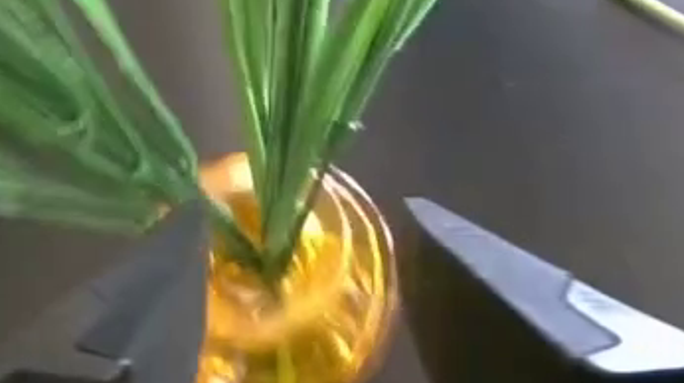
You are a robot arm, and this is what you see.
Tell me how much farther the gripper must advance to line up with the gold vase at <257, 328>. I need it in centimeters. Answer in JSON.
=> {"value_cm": 2.8}
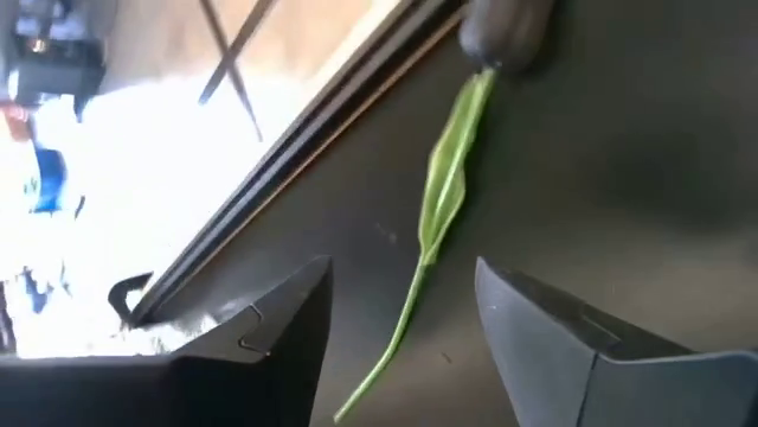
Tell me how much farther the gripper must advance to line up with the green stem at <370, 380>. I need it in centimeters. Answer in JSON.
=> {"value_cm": 12.7}
